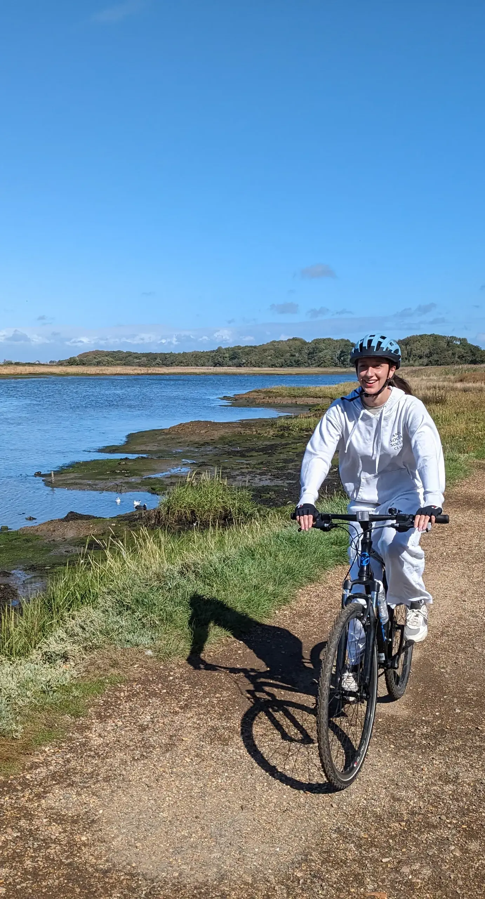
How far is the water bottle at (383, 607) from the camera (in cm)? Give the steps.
Opposite edges: (380, 586), (386, 623)
True size ~ 20.8 cm
Size in pixels = sqrt((386 - 380)**2 + (623 - 586)**2) = 37 px
Focal length ~ 750 px
Distance from the camera = focal length * true size / size in pixels = 750 * 20.8 / 37 = 421.6 cm
